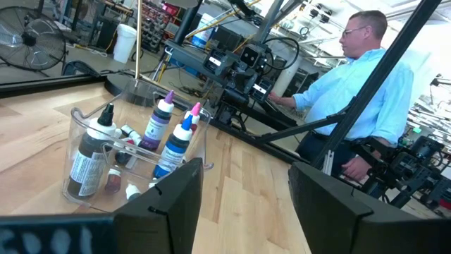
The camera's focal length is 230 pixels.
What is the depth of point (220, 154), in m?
0.542
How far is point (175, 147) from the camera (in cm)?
34.8
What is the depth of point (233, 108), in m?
0.735
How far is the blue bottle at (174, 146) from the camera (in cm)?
34.0
